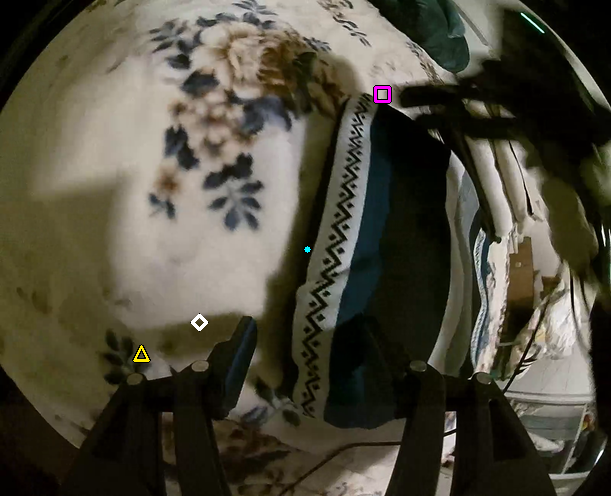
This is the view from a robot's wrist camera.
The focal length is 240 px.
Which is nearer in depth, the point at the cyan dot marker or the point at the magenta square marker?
The point at the cyan dot marker.
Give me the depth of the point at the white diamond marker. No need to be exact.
5 inches.
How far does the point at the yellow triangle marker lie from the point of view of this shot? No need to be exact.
4 inches.
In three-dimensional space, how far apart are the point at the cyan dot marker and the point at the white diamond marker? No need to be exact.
3 inches.
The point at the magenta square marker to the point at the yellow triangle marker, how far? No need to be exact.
14 inches.
